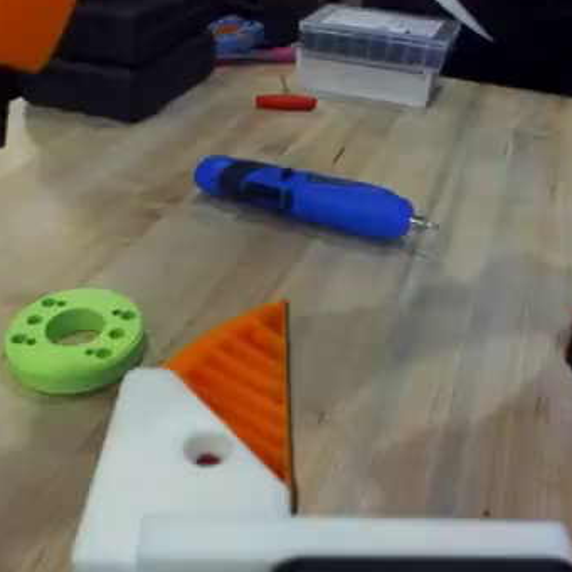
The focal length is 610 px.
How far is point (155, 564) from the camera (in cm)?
10.0
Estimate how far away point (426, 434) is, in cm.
36.9
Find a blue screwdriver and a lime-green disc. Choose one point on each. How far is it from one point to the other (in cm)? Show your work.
Blue screwdriver: at (360, 209), depth ≈ 51.6 cm
Lime-green disc: at (76, 335), depth ≈ 42.1 cm
Gap across the image ≈ 23.0 cm
Depth gap = 51.6 − 42.1 = 9.5 cm
Total distance = √(gap across the image² + depth gap²) = √(23.0² + 9.5²) = 24.9 cm
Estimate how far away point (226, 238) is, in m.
0.54
